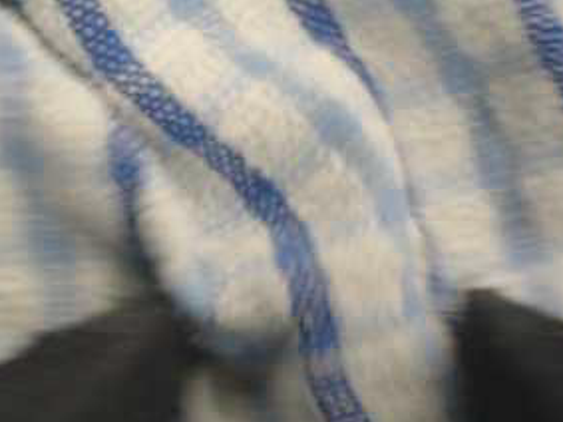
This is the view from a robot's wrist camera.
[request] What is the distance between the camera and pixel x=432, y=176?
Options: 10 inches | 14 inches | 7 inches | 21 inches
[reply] 7 inches
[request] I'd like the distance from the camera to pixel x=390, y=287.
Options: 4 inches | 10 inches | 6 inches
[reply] 6 inches
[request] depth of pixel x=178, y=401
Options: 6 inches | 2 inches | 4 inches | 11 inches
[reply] 6 inches
